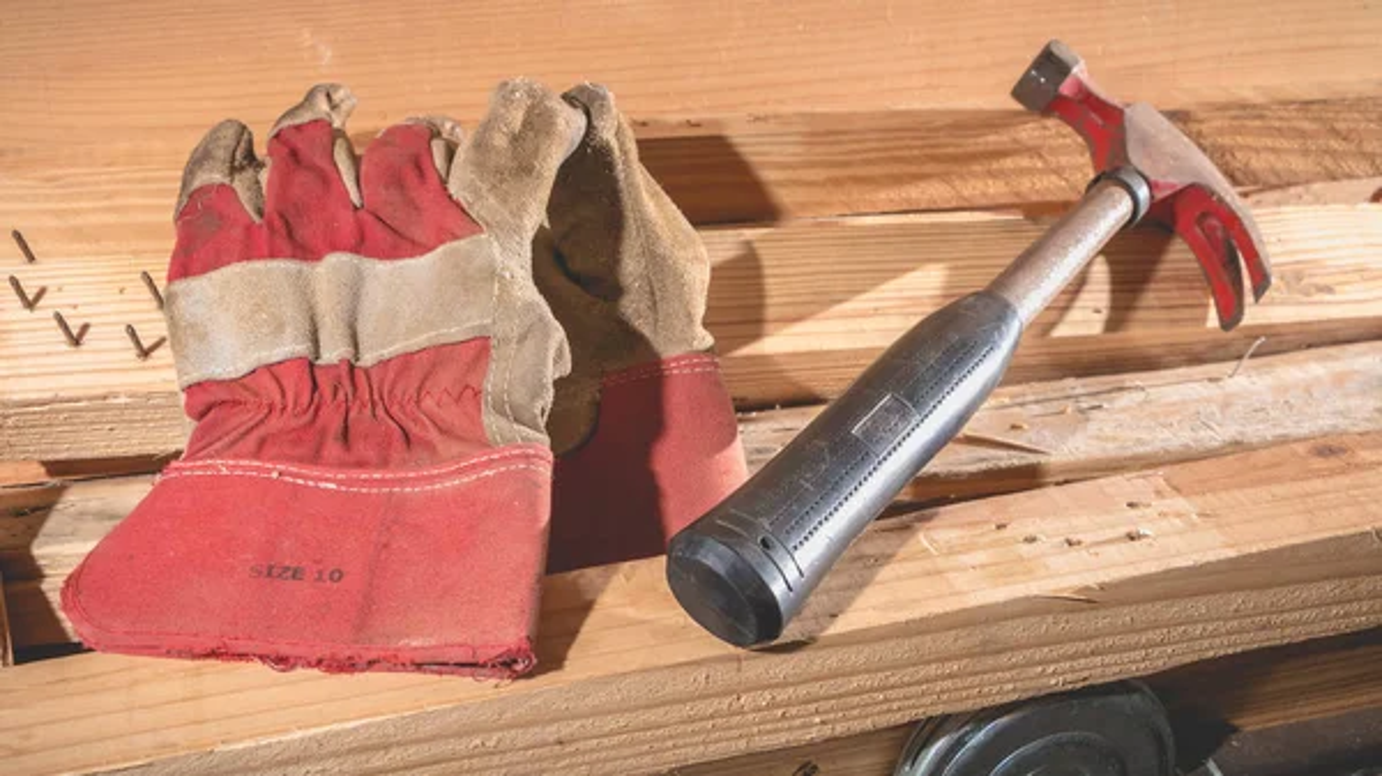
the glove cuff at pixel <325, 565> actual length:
159 mm.
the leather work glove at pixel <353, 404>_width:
141 mm.
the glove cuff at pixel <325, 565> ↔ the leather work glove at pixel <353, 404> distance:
78 mm.
